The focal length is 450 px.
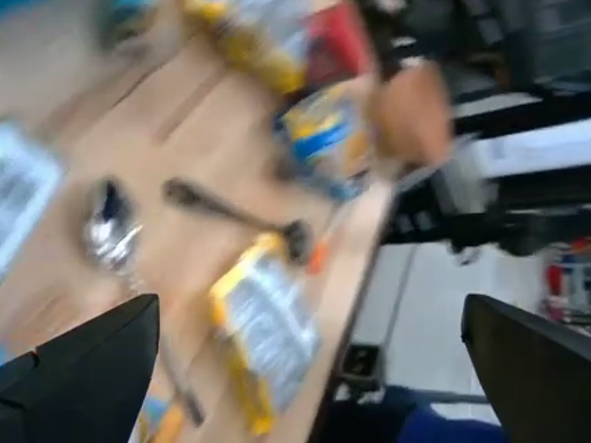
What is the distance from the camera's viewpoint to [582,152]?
3528 mm

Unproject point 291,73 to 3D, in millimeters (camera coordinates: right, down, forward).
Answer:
(-4, -141, 428)

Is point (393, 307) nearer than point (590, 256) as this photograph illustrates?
Yes

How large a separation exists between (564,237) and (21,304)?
30.23 inches

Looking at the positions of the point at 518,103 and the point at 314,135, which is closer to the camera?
the point at 314,135

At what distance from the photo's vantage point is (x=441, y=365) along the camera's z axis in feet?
9.64

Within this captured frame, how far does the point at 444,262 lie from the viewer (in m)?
3.16

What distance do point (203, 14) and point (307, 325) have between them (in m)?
0.28

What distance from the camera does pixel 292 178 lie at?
19.01 inches

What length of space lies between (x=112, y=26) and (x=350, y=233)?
0.37 metres

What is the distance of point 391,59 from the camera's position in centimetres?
69.5

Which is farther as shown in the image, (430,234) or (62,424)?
(430,234)

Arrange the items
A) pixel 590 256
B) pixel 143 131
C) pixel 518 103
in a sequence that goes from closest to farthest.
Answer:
pixel 143 131 < pixel 518 103 < pixel 590 256

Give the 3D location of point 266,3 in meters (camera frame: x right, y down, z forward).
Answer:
(-0.025, -0.187, 0.385)

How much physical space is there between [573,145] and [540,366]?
4.08 meters

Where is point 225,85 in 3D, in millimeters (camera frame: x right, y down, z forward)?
(-64, -123, 407)

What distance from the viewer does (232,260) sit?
1.287ft

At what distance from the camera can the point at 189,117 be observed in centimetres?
36.7

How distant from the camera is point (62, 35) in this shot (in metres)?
0.28

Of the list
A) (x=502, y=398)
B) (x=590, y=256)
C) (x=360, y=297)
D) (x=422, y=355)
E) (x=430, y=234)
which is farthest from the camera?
(x=590, y=256)

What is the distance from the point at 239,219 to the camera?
405 mm

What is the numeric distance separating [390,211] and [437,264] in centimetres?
252.8

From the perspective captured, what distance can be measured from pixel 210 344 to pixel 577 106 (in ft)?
2.00
